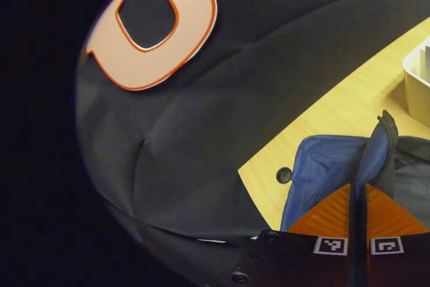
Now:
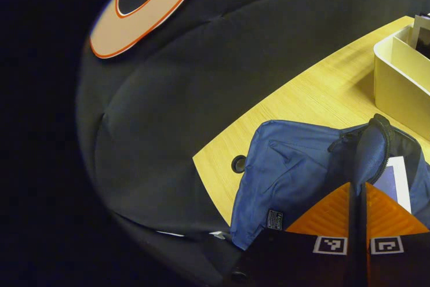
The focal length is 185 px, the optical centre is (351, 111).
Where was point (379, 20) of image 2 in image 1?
[404, 25]
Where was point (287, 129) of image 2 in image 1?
[325, 141]
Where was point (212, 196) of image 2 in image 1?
[258, 205]
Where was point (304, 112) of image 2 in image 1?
[342, 124]
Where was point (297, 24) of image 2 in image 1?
[326, 41]
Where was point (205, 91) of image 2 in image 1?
[246, 112]
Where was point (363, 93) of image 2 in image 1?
[397, 102]
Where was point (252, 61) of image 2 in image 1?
[288, 81]
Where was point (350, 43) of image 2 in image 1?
[379, 52]
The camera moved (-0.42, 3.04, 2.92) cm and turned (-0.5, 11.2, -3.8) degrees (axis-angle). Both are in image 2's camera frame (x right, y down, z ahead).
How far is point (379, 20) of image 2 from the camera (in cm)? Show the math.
In image 1: (404, 25)
Lens distortion: too large to triangulate
Estimated depth ≈ 69.1 cm
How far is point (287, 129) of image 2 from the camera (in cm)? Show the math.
In image 1: (325, 141)
Lens distortion: too large to triangulate
Estimated depth ≈ 34.7 cm
